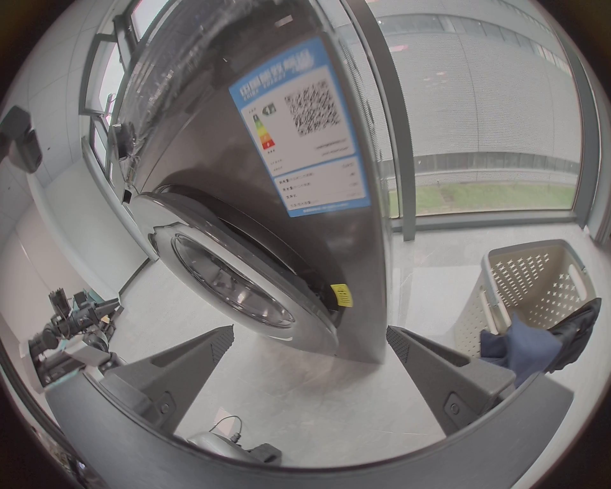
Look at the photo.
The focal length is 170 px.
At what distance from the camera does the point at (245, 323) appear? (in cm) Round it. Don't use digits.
Forty-six centimetres.
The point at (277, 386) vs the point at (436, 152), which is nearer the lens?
The point at (277, 386).
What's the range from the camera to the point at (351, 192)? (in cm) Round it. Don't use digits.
Ten centimetres.
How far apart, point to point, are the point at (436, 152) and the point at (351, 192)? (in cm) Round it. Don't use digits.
Eighty-seven centimetres.
